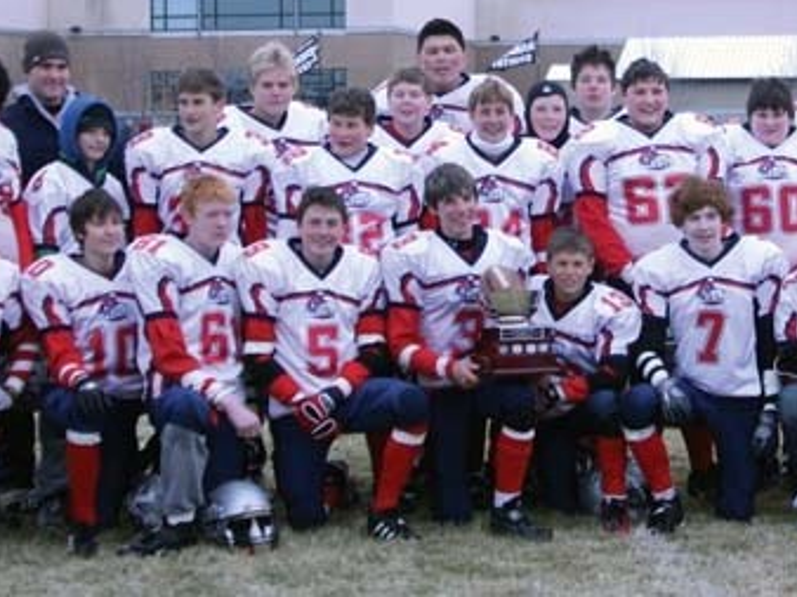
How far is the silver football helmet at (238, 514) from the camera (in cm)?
670.7
